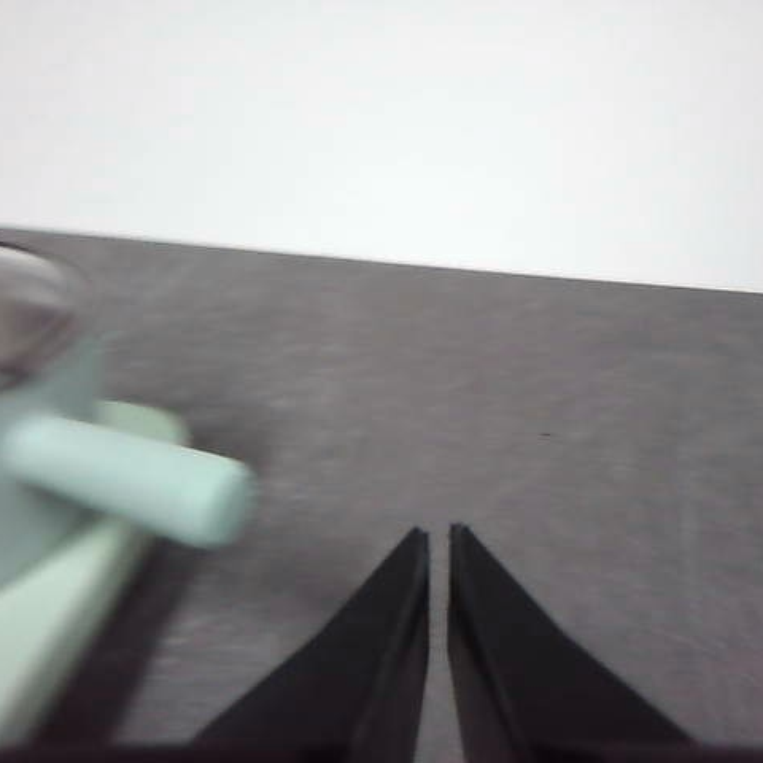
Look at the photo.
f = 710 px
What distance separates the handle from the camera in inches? 9.5
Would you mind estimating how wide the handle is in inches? 1.1
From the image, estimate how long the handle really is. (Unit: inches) 3.5
